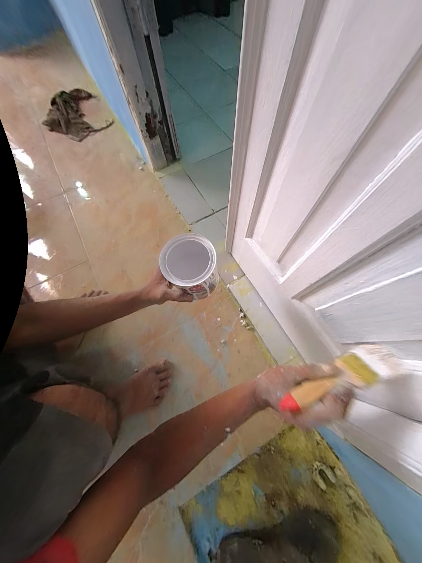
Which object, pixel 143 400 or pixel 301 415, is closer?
pixel 301 415

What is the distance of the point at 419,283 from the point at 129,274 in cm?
71.3

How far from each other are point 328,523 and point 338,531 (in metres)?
0.03

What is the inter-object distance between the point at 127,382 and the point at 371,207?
65.9 cm

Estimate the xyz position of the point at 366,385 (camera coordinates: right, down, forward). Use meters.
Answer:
(0.213, 0.143, 0.246)

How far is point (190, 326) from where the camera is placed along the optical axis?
1.975 ft

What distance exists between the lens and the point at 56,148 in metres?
0.99

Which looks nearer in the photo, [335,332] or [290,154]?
[290,154]

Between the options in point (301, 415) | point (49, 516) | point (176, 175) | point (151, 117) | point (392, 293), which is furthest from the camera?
point (176, 175)

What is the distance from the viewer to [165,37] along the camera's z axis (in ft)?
5.17

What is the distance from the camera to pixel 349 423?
32.4cm

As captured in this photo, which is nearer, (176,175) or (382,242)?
(382,242)

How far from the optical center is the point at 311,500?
0.46m

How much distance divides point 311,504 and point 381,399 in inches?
15.02

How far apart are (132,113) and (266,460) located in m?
1.21

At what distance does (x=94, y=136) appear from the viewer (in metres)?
0.99

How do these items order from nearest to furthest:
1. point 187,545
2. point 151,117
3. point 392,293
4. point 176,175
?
point 392,293 < point 187,545 < point 151,117 < point 176,175

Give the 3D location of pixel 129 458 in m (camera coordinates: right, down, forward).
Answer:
(-0.139, 0.301, 0.304)

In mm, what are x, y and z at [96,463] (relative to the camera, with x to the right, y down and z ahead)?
(-116, 183, 180)

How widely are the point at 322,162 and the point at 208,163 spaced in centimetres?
88.5

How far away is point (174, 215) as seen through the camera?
30.61 inches

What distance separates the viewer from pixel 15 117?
109.6cm

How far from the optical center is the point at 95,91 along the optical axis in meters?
1.17
